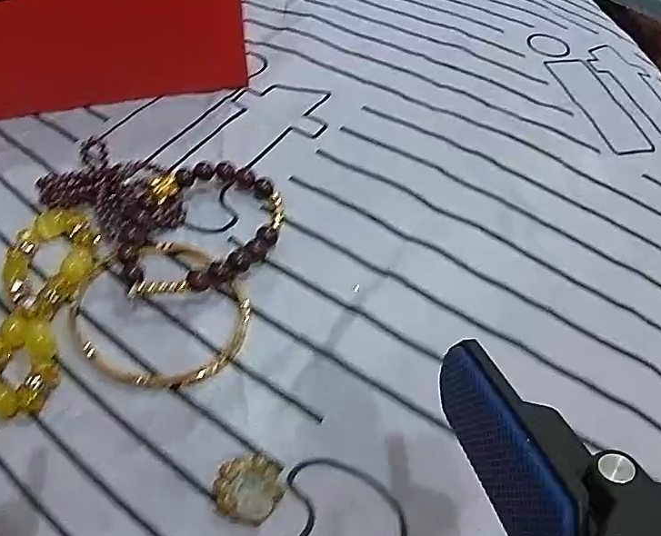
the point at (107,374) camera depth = 6 in
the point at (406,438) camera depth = 6 in
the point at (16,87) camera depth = 9 in
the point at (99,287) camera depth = 7 in
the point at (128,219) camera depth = 8 in
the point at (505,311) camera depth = 7 in
